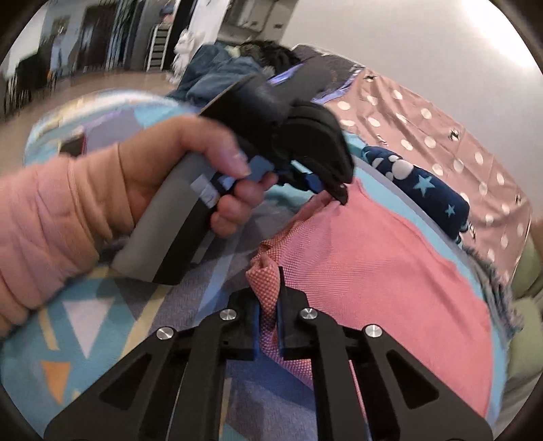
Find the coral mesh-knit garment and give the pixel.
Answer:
[373,265]

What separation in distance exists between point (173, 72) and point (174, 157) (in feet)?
11.15

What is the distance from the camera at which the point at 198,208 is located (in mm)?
110

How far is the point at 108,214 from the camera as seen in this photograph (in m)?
0.10

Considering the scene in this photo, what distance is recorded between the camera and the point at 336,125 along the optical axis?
112 millimetres

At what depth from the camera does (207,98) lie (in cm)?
65.7

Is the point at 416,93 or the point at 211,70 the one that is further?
the point at 416,93

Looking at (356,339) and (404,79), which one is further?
(404,79)

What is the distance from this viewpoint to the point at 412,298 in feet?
0.53

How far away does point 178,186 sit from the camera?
10.2 cm

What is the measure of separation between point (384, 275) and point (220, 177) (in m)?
0.16

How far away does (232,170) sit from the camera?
0.363ft

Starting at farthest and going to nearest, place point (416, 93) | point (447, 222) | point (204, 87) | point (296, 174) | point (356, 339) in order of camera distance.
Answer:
1. point (416, 93)
2. point (204, 87)
3. point (447, 222)
4. point (296, 174)
5. point (356, 339)

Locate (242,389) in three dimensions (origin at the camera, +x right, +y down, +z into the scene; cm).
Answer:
(-1.5, 9.1, 8.5)

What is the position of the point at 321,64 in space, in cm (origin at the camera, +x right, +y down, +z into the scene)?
(4.4, -13.1, 13.5)

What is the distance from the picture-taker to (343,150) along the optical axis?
0.13m

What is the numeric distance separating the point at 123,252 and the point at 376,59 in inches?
60.82

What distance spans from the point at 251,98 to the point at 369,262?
16.6 cm
